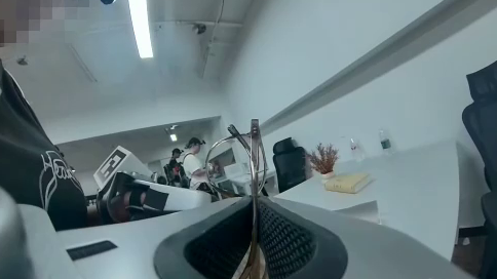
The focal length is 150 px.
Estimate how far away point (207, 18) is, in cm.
205.4
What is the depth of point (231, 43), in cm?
254.5
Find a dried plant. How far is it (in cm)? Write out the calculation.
Position in the image: (321, 161)
Edges: (315, 170), (333, 147)
Size in pixels = √((333 - 315)² + (170 - 147)²) = 29 px
Actual size ≈ 17.9 cm
Depth = focal length × actual size / size in pixels = 150 × 17.9 / 29 = 92.6 cm
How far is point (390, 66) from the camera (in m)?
0.84
